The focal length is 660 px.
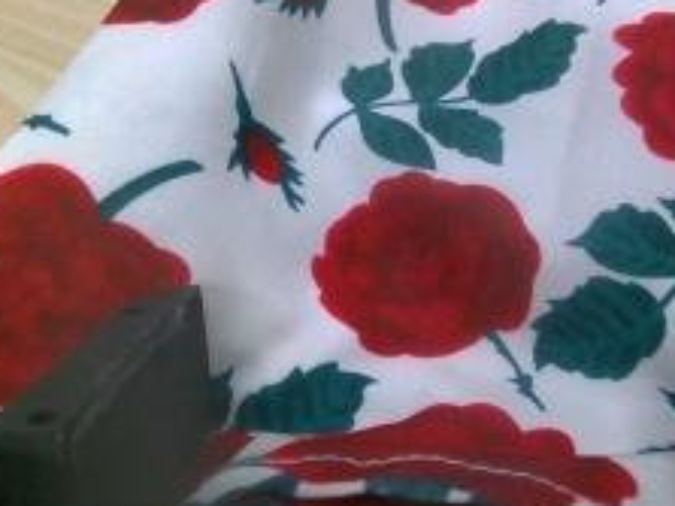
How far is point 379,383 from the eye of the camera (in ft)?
0.305

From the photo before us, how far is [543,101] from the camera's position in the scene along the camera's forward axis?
0.360ft

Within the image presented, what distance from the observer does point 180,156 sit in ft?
0.335

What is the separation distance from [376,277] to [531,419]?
30mm

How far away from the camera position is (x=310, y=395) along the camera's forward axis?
0.306 ft

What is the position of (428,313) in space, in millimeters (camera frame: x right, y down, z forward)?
(13, 9, 96)

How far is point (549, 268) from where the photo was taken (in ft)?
0.311

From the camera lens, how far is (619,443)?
0.278ft

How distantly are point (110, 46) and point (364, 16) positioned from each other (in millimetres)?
44

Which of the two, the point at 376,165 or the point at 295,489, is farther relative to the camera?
the point at 376,165

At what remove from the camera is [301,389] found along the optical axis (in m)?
0.094

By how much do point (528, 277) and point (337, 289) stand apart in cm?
2.8

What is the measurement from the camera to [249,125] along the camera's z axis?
107 mm

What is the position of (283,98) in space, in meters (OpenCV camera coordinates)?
(-0.009, -0.025, 0.111)

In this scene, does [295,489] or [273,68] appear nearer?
[295,489]

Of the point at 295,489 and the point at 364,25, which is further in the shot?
the point at 364,25

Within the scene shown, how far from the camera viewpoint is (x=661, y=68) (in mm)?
108

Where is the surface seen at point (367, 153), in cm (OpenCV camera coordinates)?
(0.5, -1.6, 10.8)

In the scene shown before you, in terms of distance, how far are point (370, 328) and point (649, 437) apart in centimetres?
4.2

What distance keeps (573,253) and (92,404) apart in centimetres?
6.7
